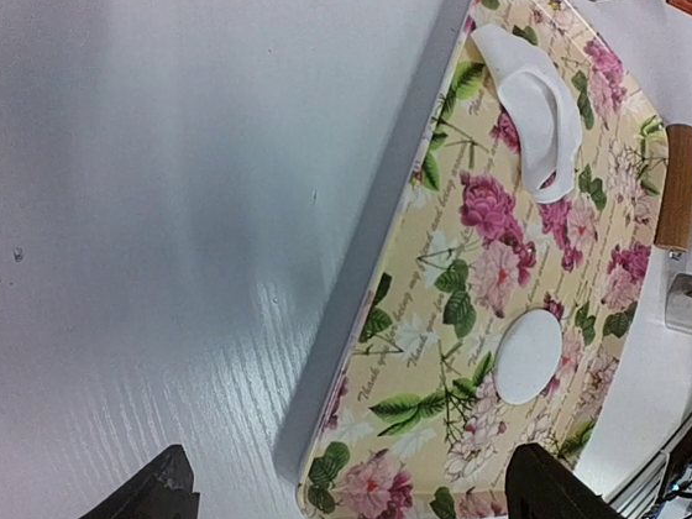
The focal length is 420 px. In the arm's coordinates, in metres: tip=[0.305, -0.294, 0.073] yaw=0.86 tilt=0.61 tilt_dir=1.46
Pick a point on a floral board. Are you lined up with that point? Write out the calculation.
Floral board: pixel (418, 438)
Going straight down, the gripper lands at: (267, 375)
Error right in the picture ≈ 0.070 m
Error up in the picture ≈ -0.046 m
Picture right, in the arm's axes = (cos(yaw), sin(yaw)) = (cos(0.86), sin(0.86)) = (0.652, 0.758)
Picture up, in the arm's axes = (-sin(yaw), cos(yaw)) = (-0.758, 0.652)
Move = error right × picture right + error up × picture up = 0.070 × (0.652, 0.758) + (-0.046) × (-0.758, 0.652) = (0.081, 0.023) m
New position = tip + move = (0.305, -0.294) + (0.081, 0.023) = (0.386, -0.271) m
Distance to move = √(0.081² + 0.023²) = 0.084 m
Lined up (within 0.02 m)? 0.084 ≥ 0.02, so no
